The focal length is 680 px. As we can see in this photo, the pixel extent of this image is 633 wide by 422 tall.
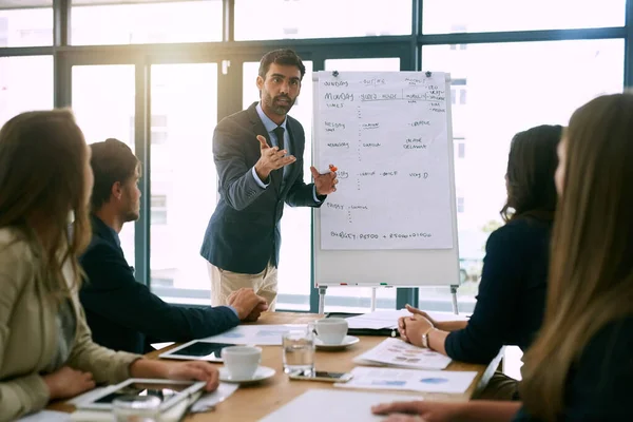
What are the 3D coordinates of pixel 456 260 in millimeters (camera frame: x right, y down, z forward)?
(724, 254, 3541)

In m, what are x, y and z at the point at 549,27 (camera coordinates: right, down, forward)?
(1.47, -1.16, 4.33)

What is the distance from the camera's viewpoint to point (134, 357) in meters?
1.46

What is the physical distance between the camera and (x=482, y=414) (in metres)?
1.18

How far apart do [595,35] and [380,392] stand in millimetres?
3651

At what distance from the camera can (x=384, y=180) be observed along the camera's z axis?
3.61m

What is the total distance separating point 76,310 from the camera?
4.66ft

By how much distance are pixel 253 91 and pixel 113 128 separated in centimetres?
115

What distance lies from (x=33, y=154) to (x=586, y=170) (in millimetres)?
959

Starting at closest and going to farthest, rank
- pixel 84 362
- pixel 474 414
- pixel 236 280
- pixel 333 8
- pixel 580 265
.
1. pixel 580 265
2. pixel 474 414
3. pixel 84 362
4. pixel 236 280
5. pixel 333 8

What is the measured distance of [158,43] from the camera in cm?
498

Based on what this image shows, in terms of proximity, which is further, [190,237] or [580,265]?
[190,237]

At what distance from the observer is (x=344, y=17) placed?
4.67 meters

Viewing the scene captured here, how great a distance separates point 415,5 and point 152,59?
1.94 metres

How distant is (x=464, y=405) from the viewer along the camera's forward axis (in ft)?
3.90

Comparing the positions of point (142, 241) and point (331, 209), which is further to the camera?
point (142, 241)

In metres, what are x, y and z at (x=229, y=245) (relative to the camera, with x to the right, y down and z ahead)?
(-0.41, 0.16, 3.20)

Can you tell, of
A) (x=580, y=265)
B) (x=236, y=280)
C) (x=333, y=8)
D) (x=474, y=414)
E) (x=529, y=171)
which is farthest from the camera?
(x=333, y=8)

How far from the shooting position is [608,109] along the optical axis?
916 millimetres

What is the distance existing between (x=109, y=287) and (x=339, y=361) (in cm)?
60

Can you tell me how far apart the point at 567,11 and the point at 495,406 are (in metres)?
3.73

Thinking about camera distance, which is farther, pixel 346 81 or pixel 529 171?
pixel 346 81

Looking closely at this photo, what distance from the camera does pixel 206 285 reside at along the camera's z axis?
504cm
